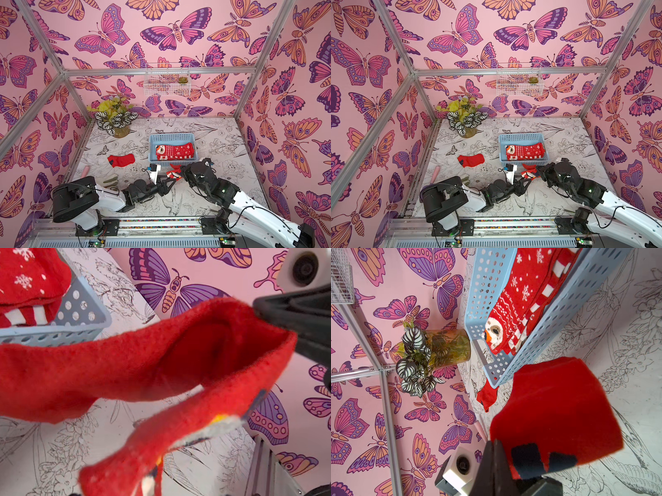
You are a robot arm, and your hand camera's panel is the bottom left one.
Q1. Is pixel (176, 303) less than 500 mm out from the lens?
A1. No

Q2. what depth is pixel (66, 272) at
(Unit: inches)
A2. ~9.9 in

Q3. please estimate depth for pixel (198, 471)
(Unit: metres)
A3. ~0.359 m

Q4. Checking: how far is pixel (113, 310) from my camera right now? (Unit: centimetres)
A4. ~47.2 cm

